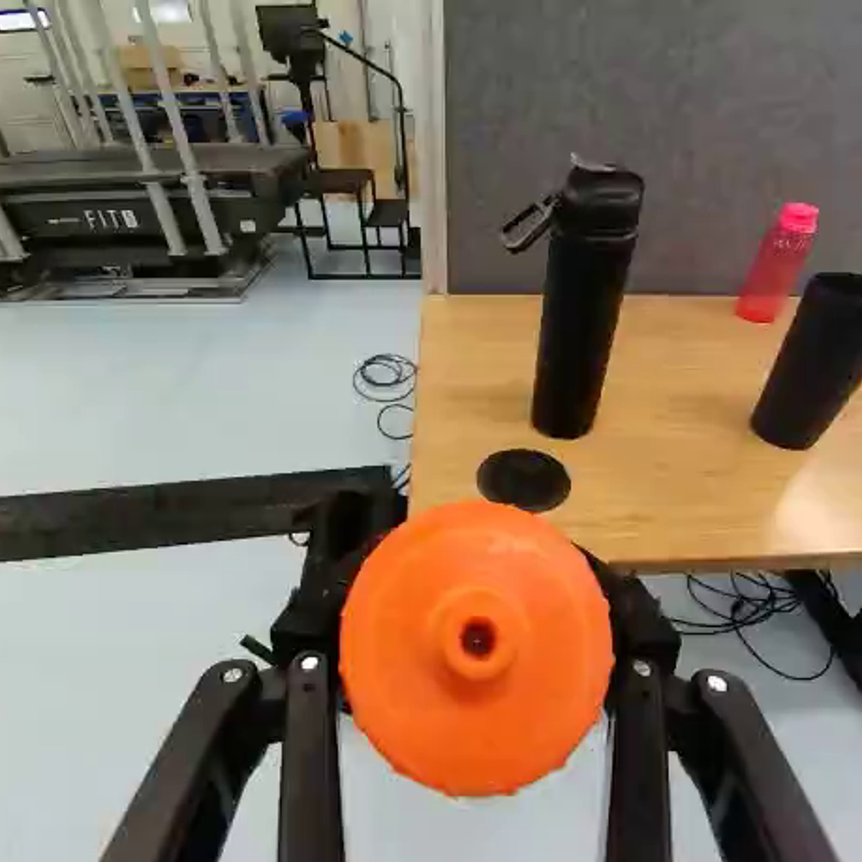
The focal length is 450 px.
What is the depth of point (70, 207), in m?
2.18
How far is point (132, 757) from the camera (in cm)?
82.4
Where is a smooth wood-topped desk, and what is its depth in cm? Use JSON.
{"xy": [686, 507], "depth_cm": 42.6}
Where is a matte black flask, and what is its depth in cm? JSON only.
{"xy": [586, 308], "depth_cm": 39.4}
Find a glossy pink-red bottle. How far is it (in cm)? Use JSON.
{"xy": [782, 261], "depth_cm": 68.1}
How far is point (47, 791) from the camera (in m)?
0.78
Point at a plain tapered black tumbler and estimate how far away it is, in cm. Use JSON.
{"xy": [825, 369], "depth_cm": 42.5}
